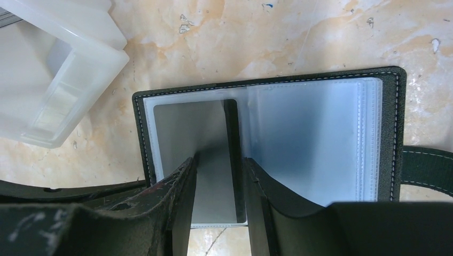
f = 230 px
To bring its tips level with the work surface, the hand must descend 0.017 metres.
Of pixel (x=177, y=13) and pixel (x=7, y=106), pixel (x=177, y=13) is lower.
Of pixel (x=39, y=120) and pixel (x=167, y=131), pixel (x=39, y=120) is higher.
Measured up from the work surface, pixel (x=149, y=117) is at 0.017 metres.
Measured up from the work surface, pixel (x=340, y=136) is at 0.000 metres.
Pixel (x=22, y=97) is 0.034 metres above the work surface.
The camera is 0.143 metres above the work surface.
